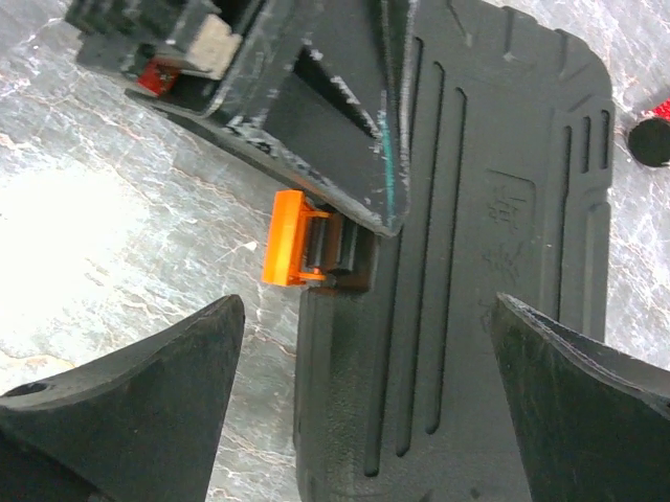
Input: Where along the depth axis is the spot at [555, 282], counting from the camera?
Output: 7.9 in from the camera.
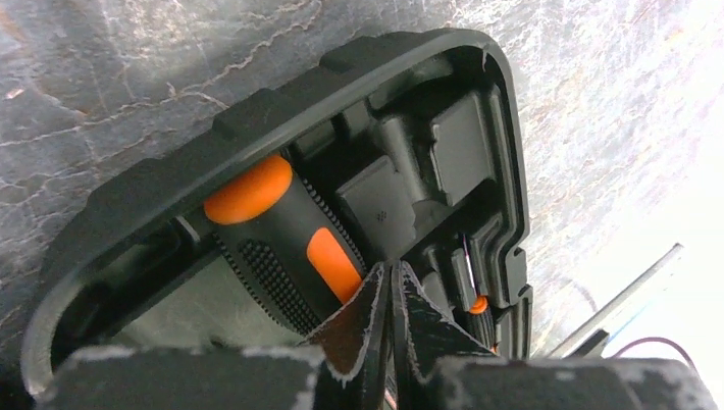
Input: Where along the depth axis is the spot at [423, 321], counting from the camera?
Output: 3.5 in from the camera.
